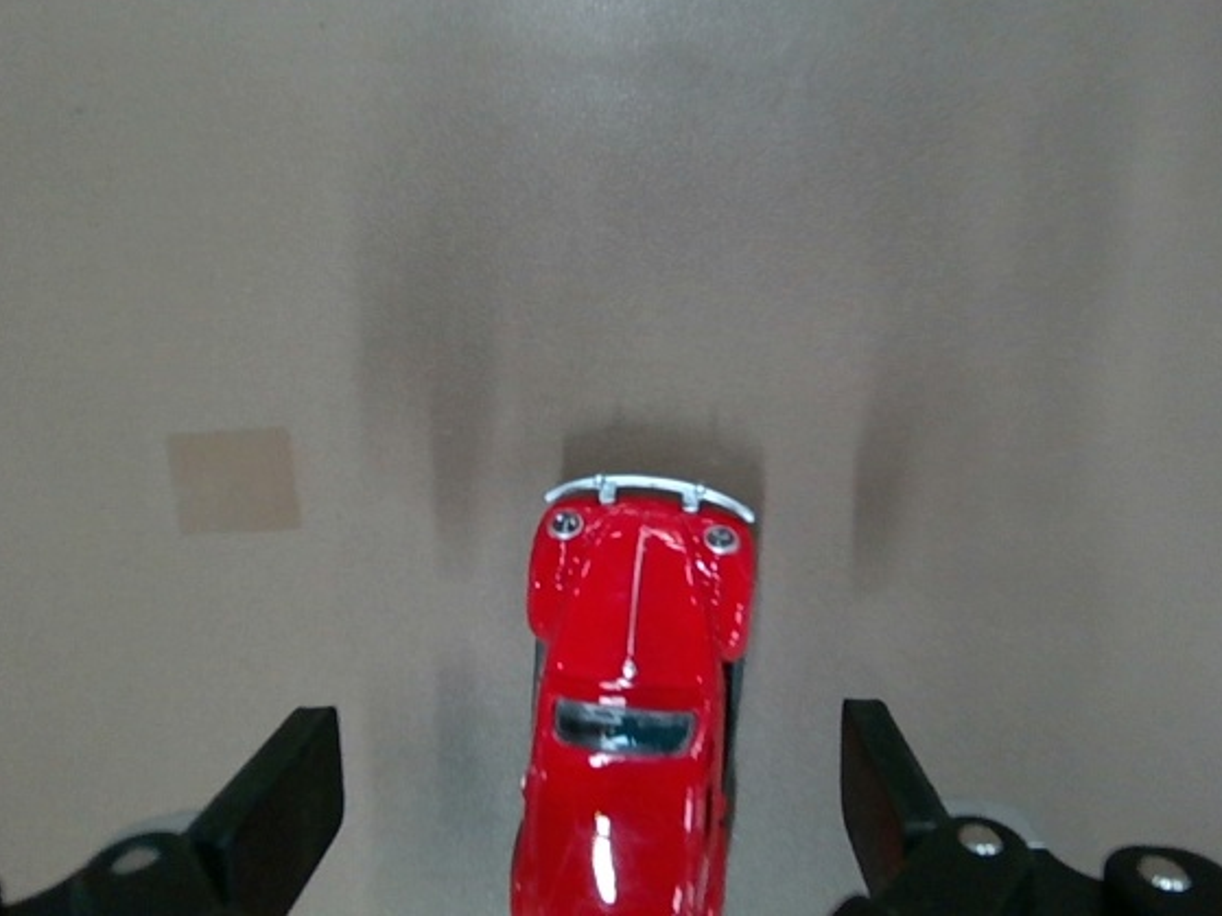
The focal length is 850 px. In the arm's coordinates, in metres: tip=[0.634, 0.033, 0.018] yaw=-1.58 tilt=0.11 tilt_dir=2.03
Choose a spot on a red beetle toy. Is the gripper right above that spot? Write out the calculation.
Red beetle toy: pixel (632, 687)
Going straight down, the gripper lands at: (596, 721)
Offset right in the picture ≈ 0.009 m
Offset up in the picture ≈ 0.011 m
Picture right, in the arm's axes = (cos(yaw), sin(yaw)) = (cos(-1.58), sin(-1.58)) = (-0.009, -1.000)
Picture up, in the arm's axes = (-sin(yaw), cos(yaw)) = (1.000, -0.009)
Move = offset right * picture right + offset up * picture up = 0.009 * (-0.009, -1.000) + 0.011 * (1.000, -0.009) = (0.011, -0.009) m
Goal = tip + move = (0.634, 0.033) + (0.011, -0.009) = (0.645, 0.024) m
Distance to move = sqrt(0.011^2 + (-0.009)^2) = 0.014 m
Lined up (within 0.02 m)? 0.014 < 0.02, so yes
